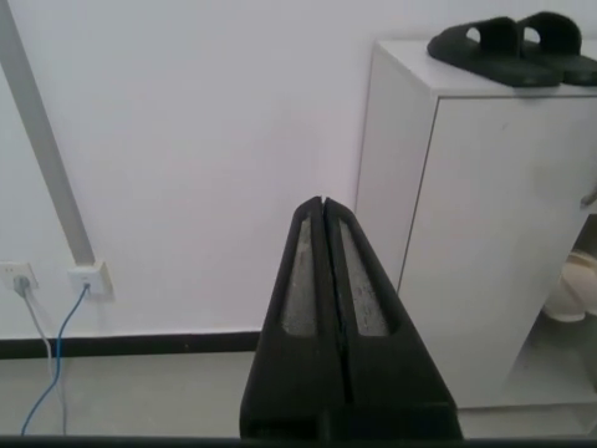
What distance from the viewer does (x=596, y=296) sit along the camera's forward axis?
73.2 cm

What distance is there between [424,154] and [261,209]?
0.394 m

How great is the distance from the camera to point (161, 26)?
0.602 meters

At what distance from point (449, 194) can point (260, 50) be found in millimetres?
367

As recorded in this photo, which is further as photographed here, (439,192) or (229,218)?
(229,218)

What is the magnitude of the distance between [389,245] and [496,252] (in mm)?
140

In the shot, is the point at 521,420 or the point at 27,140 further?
the point at 521,420

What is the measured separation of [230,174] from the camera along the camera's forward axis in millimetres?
733

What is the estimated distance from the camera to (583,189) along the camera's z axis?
503 millimetres

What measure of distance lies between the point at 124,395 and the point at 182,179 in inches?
20.51

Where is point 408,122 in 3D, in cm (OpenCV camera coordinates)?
(13.1, -12.2, 49.2)

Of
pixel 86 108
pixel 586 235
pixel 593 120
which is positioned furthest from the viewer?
pixel 586 235

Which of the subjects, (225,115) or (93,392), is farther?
(93,392)

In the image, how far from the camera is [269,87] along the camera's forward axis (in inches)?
26.05

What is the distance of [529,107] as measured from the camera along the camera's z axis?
431mm

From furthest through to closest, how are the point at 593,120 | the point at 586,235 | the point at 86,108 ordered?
the point at 586,235
the point at 86,108
the point at 593,120

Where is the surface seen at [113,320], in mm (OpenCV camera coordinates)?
(-421, 219, 908)

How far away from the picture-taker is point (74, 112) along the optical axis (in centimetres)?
65.4

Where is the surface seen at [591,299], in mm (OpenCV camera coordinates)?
(521, 134, 727)

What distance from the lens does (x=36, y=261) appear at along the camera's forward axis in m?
0.801

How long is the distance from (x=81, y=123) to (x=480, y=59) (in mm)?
601

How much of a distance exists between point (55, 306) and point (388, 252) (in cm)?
73.7

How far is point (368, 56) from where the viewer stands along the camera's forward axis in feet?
2.120
